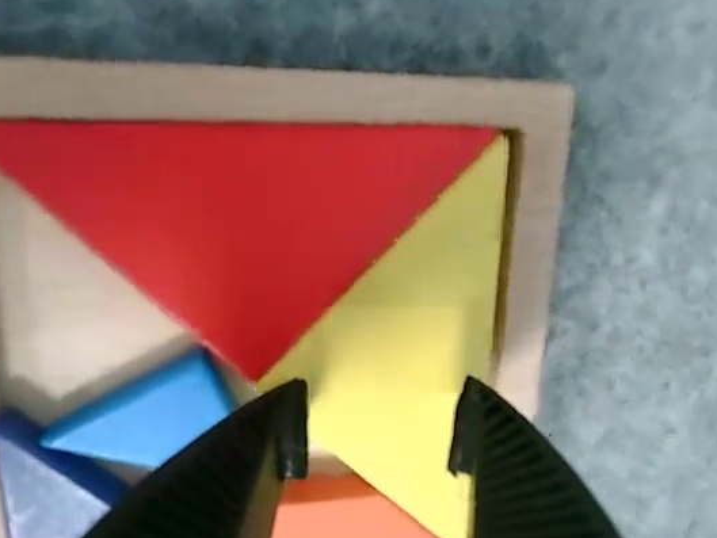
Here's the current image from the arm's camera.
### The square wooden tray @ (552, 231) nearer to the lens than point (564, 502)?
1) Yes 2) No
2

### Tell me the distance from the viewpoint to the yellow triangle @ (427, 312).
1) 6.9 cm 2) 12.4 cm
2

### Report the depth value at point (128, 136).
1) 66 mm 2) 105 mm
2

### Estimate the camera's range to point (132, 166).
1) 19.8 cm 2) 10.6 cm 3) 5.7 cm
2

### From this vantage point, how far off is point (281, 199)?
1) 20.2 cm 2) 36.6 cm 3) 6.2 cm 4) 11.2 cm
4

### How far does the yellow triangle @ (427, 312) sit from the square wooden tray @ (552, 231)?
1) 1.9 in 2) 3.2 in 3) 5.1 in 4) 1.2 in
4

